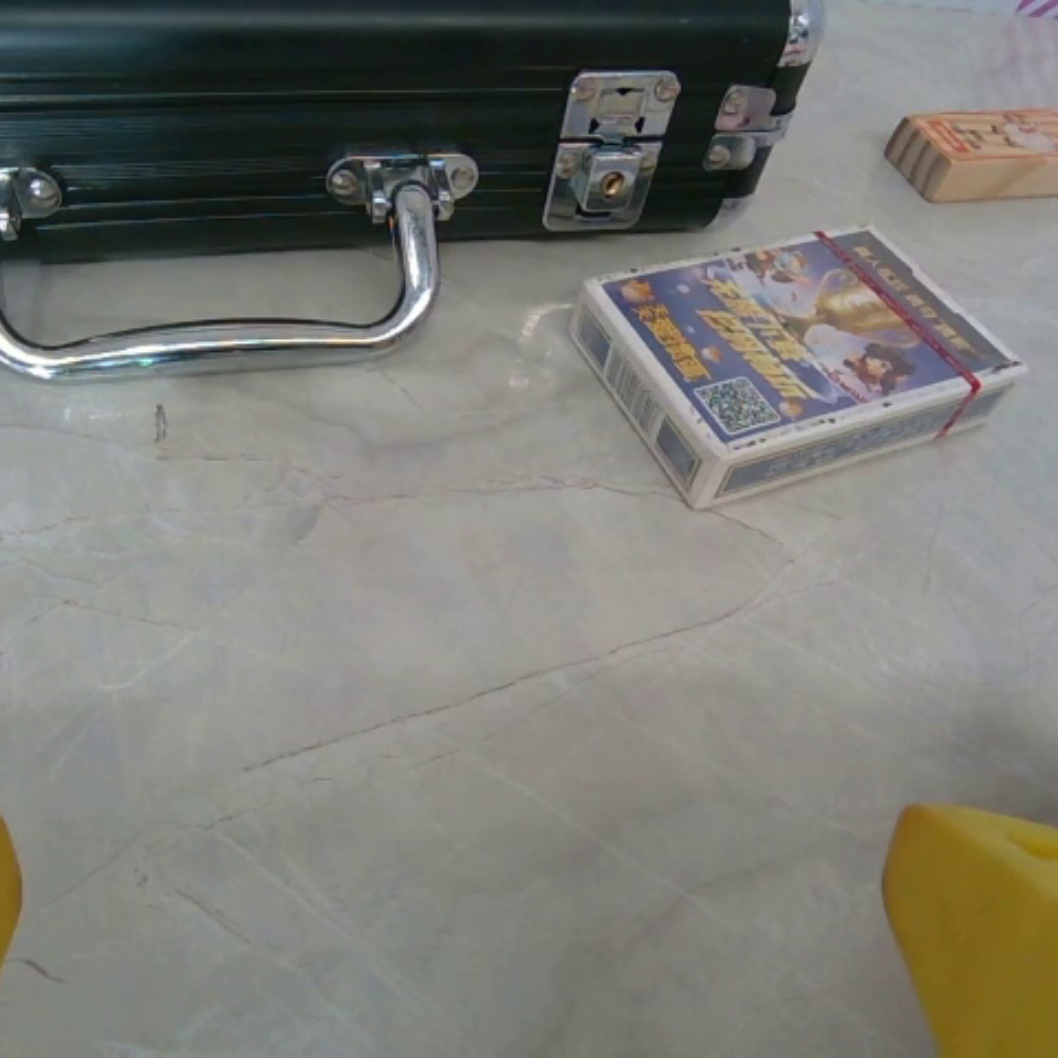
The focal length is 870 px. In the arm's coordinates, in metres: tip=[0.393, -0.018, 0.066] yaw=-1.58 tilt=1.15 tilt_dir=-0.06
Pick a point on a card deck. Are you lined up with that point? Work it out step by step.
Card deck: pixel (796, 358)
Where the gripper would land if lowered vertically: (413, 965)
Gap right in the picture: about 0.082 m
Gap up in the picture: about 0.121 m
Picture right, in the arm's axes = (cos(yaw), sin(yaw)) = (cos(-1.58), sin(-1.58)) = (-0.009, -1.000)
Picture up, in the arm's axes = (-sin(yaw), cos(yaw)) = (1.000, -0.009)
Move = gap right * picture right + gap up * picture up = 0.082 * (-0.009, -1.000) + 0.121 * (1.000, -0.009) = (0.120, -0.083) m
Goal = tip + move = (0.393, -0.018) + (0.120, -0.083) = (0.513, -0.101) m
Distance to move = sqrt(0.120^2 + (-0.083)^2) = 0.146 m
Lined up (within 0.02 m)? 0.146 >= 0.02, so no
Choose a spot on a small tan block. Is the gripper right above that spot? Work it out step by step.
Small tan block: pixel (995, 150)
Where the gripper would land if lowered vertically: (413, 965)
Gap right in the picture: about 0.177 m
Gap up in the picture: about 0.230 m
Picture right, in the arm's axes = (cos(yaw), sin(yaw)) = (cos(-1.58), sin(-1.58)) = (-0.009, -1.000)
Picture up, in the arm's axes = (-sin(yaw), cos(yaw)) = (1.000, -0.009)
Move = gap right * picture right + gap up * picture up = 0.177 * (-0.009, -1.000) + 0.230 * (1.000, -0.009) = (0.228, -0.179) m
Goal = tip + move = (0.393, -0.018) + (0.228, -0.179) = (0.621, -0.197) m
Distance to move = sqrt(0.228^2 + (-0.179)^2) = 0.290 m
Lined up (within 0.02 m)? 0.290 >= 0.02, so no
